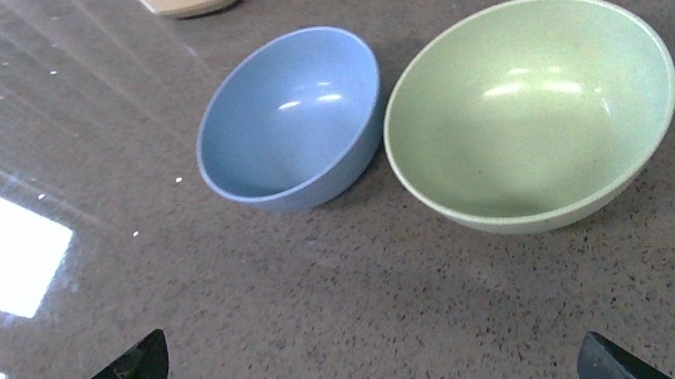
Operator: If the robot picked up the green bowl at (531,112), would it need to carry it left or right to reach the blue bowl at (290,126)?
Robot: Left.
Operator: So if the arm pushes the gripper 30 in forward, do the fingertips end up past the blue bowl at (290,126) or not?
Robot: Yes.
